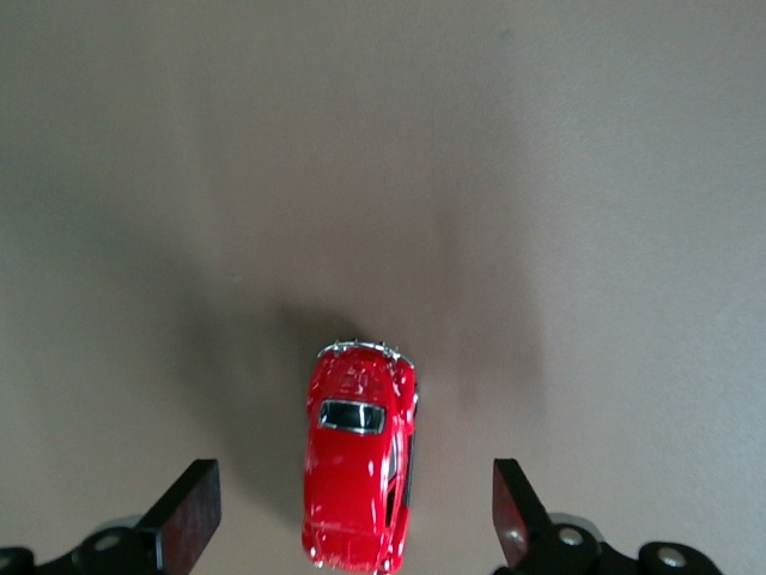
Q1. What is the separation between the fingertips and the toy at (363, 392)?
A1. 1.1 in.

